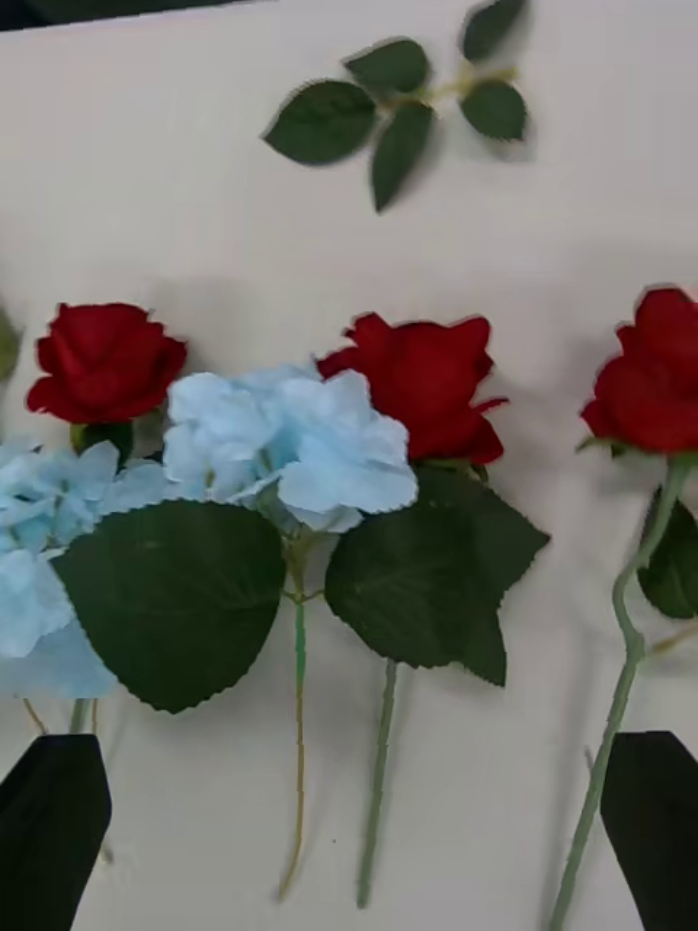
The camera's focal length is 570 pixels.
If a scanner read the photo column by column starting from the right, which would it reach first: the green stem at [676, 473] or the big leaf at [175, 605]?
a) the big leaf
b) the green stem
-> b
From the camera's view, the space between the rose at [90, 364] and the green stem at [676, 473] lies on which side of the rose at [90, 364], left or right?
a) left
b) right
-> b
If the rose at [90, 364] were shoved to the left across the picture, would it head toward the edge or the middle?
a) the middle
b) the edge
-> b
